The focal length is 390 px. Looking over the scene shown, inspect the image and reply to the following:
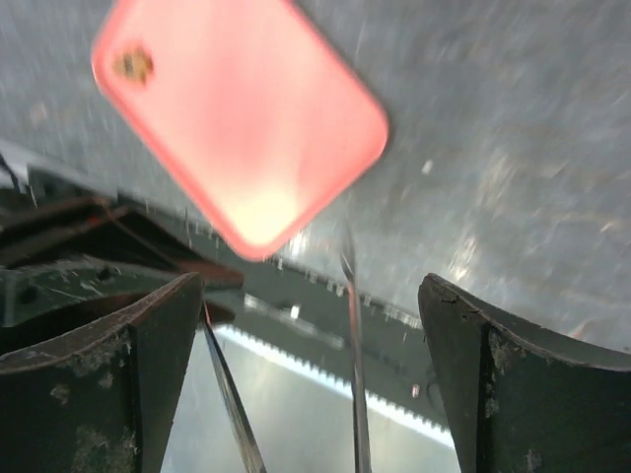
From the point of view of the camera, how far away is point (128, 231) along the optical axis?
21.4 cm

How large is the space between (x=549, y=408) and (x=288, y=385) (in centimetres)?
45.2

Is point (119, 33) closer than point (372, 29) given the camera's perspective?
No

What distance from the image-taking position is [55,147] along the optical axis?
1.671ft

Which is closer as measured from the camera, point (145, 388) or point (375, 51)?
point (145, 388)

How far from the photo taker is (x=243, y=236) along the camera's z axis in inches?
17.60

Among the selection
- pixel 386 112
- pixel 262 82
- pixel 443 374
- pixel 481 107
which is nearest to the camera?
pixel 443 374

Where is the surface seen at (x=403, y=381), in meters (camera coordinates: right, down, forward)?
(0.100, 0.161, 0.430)

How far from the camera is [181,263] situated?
0.220 m

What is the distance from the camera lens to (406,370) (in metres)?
0.425

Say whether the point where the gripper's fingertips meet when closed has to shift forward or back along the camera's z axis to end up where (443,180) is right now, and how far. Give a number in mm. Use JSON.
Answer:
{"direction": "forward", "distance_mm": 210}

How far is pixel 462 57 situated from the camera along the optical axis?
325 mm

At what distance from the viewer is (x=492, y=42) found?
31.5 centimetres

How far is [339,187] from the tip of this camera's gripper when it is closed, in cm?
24.8

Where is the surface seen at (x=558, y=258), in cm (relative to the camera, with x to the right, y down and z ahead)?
(22.0, 1.9, 34.5)

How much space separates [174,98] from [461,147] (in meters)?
0.308

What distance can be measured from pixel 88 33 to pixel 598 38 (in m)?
0.508

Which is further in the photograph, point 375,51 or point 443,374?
point 375,51

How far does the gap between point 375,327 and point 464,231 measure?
143mm

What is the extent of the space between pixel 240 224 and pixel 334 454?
31.9 cm

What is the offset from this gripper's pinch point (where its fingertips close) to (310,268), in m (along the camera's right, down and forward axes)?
(-0.002, 0.017, 0.283)

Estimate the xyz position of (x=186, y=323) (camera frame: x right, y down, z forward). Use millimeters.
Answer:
(-45, 30, 136)

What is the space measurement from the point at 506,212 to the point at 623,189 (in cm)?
8.9

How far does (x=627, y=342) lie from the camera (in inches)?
13.59

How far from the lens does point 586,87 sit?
0.303 meters

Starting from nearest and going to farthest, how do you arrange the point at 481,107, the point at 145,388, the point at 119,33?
the point at 145,388 < the point at 481,107 < the point at 119,33

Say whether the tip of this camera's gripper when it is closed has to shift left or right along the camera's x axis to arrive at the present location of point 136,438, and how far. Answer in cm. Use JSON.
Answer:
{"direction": "left", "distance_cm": 4.3}
